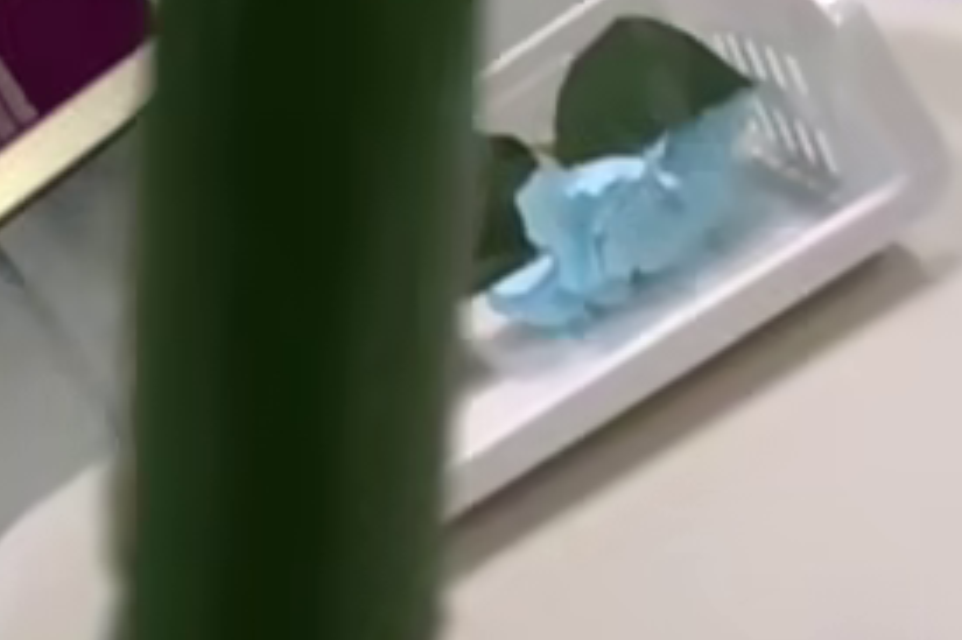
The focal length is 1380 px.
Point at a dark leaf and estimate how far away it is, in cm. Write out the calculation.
Pixel: (627, 85)
Edge pixels: (558, 127), (700, 45)
Size in pixels = √((700 - 558)² + (127 - 45)²) = 164 px
Real size ≈ 7.9 cm
Depth = focal length · real size / size in pixels = 1380 · 7.9 / 164 = 66.5 cm
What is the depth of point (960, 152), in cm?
64.2
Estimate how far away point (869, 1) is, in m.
0.854
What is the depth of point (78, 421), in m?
2.485
